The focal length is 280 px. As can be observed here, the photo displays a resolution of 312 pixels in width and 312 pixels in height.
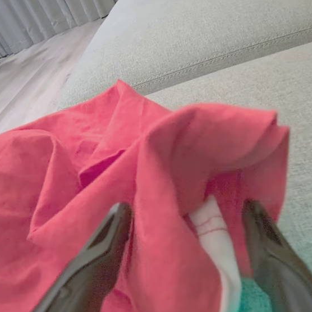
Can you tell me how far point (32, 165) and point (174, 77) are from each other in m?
0.350

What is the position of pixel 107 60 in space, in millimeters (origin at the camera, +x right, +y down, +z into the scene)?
(-89, -175, 543)

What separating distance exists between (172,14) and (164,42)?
0.121 meters

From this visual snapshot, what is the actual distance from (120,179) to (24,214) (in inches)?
2.32

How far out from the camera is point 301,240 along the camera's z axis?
0.114 metres

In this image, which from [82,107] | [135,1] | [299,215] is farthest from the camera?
[135,1]

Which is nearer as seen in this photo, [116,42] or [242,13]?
[242,13]

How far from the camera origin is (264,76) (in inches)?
9.83

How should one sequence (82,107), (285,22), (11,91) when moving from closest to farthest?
(82,107) < (285,22) < (11,91)

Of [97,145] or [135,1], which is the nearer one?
[97,145]

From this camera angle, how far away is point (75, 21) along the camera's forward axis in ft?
11.069

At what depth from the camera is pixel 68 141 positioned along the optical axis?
0.634 feet

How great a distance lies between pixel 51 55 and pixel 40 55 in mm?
309

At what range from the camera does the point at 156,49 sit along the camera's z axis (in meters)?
0.498

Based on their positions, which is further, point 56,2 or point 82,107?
point 56,2

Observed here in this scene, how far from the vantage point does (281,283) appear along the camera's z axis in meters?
0.067

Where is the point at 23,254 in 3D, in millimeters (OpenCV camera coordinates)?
(-63, 47, 132)

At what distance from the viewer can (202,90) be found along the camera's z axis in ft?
0.889

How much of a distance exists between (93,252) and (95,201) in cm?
3.3

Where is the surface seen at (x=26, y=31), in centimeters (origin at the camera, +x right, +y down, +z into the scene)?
(-147.1, -141.8, 345.6)

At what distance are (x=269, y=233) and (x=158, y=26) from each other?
1.816 feet

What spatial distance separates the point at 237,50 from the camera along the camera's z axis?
0.435 metres

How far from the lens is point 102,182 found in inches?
4.44
